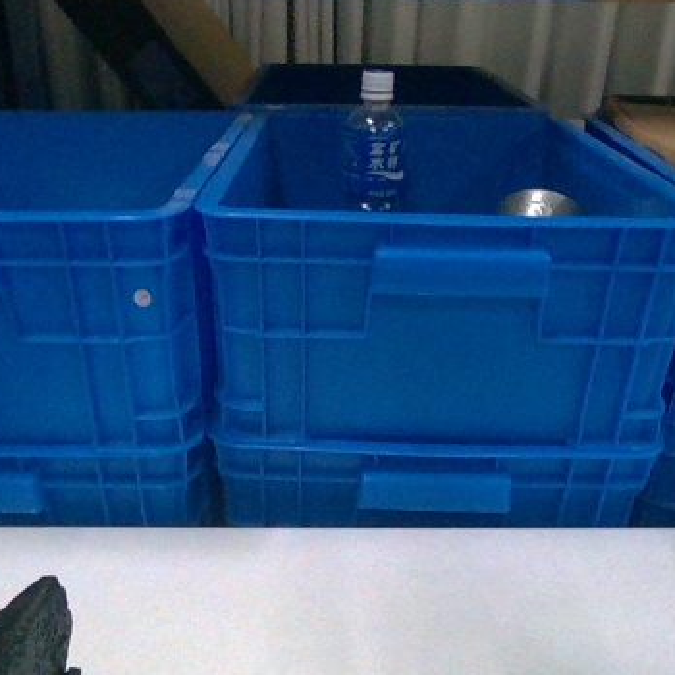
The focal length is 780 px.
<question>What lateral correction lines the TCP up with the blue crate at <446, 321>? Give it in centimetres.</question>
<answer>right by 6.8</answer>
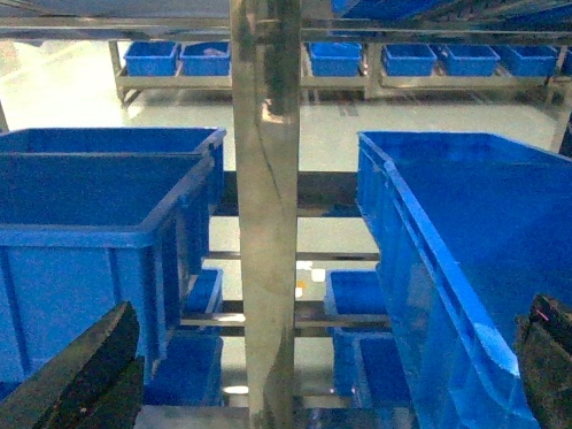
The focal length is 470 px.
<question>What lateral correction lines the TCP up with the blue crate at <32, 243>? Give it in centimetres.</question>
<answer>left by 23.2</answer>
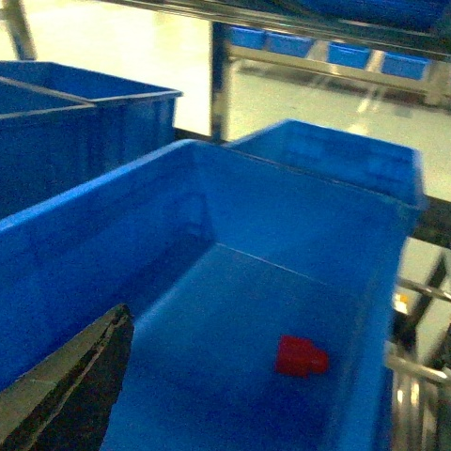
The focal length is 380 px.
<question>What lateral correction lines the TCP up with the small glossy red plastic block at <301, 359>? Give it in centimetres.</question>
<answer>right by 3.8</answer>
